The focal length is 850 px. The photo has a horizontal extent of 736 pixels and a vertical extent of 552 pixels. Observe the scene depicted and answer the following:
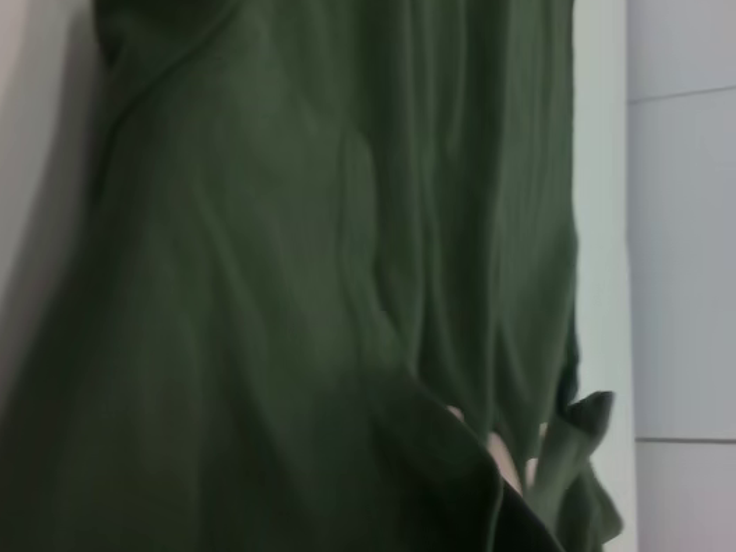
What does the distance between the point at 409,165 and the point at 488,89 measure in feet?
0.362

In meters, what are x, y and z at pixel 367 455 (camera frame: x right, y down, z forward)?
(0.000, 0.047, 0.220)

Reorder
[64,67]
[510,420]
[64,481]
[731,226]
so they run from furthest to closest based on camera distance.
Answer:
[731,226] > [510,420] > [64,67] > [64,481]

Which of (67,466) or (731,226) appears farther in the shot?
(731,226)

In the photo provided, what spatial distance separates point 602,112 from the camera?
0.757m

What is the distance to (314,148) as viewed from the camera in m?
0.214

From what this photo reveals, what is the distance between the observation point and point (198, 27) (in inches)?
6.05

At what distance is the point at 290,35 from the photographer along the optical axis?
0.698 ft

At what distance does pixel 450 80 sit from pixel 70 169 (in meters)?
0.214

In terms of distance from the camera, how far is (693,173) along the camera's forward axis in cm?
92.0

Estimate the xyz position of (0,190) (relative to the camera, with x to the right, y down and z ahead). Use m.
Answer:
(-0.057, -0.013, 0.132)

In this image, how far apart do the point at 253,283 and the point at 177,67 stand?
0.049 meters

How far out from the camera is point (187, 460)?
150 millimetres

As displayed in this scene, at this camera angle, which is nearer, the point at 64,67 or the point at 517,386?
the point at 64,67

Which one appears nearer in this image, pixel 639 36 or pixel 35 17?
pixel 35 17

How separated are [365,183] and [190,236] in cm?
9.5

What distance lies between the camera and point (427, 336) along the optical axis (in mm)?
272

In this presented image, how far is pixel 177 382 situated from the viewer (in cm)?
14.9

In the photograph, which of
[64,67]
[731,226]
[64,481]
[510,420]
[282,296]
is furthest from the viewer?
[731,226]

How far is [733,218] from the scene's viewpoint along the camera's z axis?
2.913ft

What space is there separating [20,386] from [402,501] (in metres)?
0.119

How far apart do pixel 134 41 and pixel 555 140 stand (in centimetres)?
41.5

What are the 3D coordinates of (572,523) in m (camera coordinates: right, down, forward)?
(0.111, 0.134, 0.462)
